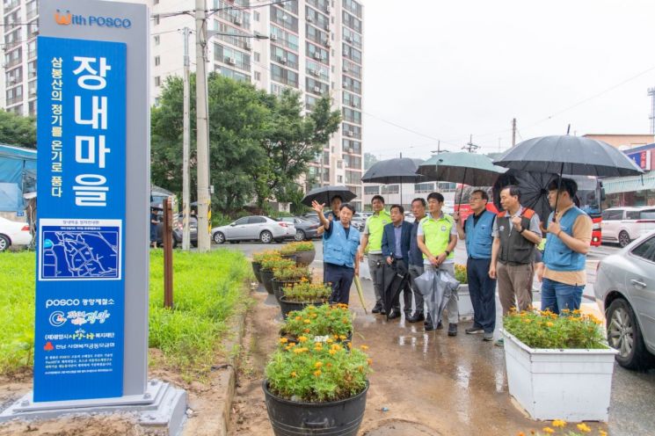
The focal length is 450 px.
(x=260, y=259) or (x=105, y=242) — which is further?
(x=260, y=259)

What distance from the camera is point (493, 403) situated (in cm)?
376

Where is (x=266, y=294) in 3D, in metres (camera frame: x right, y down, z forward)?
(-1.16, 1.45, 8.52)

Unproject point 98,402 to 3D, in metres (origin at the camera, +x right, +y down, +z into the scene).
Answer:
(-1.45, 1.17, 2.83)

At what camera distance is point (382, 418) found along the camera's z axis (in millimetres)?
3486

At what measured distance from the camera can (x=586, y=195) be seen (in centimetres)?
1689

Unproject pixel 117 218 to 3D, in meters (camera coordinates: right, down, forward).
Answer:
(-1.33, 0.00, 2.82)

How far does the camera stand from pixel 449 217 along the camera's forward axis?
581cm

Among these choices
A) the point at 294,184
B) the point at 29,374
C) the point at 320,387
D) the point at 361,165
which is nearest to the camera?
the point at 320,387

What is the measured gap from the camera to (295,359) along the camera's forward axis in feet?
9.43

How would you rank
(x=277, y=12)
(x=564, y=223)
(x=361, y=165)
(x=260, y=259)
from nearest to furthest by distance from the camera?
(x=564, y=223) < (x=260, y=259) < (x=277, y=12) < (x=361, y=165)

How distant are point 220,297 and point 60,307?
3.15 meters

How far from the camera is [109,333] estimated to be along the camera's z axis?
9.33 feet

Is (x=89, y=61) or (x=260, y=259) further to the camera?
(x=260, y=259)

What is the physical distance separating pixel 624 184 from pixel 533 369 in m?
29.2

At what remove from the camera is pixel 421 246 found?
5.82 meters

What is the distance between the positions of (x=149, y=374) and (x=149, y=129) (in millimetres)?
1965

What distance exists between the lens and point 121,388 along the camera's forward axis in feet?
9.45

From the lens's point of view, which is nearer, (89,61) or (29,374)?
(89,61)

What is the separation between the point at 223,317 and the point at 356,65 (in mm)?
64329

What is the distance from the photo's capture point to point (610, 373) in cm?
335

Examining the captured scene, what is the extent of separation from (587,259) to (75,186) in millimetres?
14627

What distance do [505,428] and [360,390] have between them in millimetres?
1348
